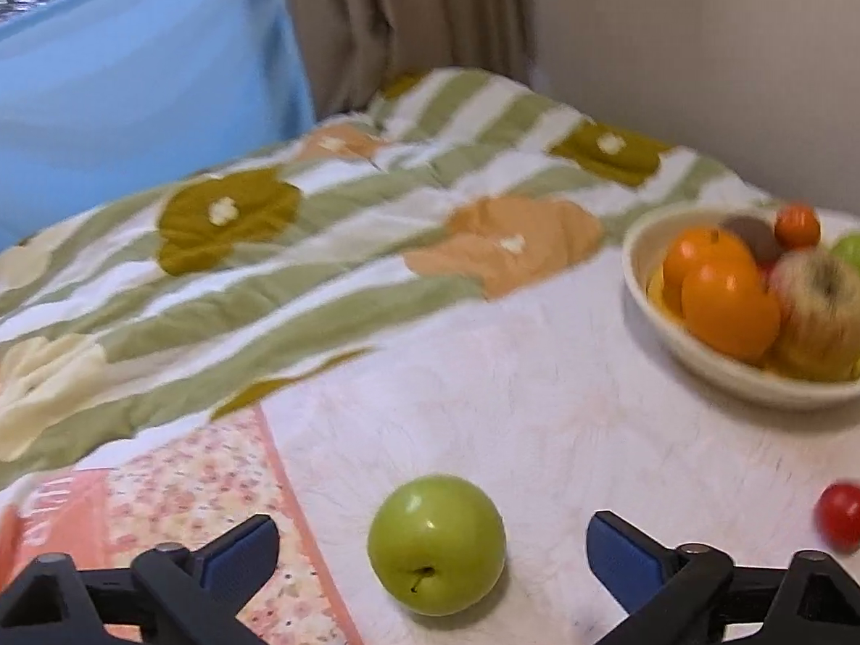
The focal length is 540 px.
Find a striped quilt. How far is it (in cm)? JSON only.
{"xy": [151, 316], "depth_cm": 66.2}
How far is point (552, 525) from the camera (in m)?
0.235
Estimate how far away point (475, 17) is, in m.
1.179
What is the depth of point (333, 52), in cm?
104.9
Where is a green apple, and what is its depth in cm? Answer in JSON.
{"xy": [436, 541], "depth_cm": 18.8}
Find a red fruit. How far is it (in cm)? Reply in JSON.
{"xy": [843, 512], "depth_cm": 19.3}
